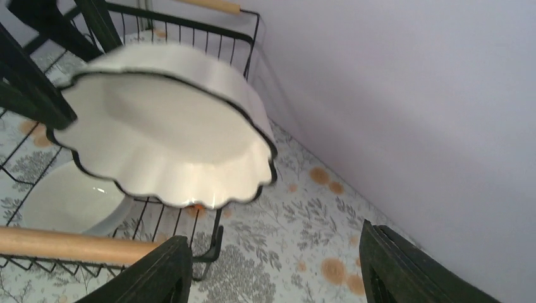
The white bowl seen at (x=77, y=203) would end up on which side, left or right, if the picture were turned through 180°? Right
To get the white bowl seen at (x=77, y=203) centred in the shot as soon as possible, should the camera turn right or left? Left
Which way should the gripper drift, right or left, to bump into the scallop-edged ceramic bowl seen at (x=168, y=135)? Left
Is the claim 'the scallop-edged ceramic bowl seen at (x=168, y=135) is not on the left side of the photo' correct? No
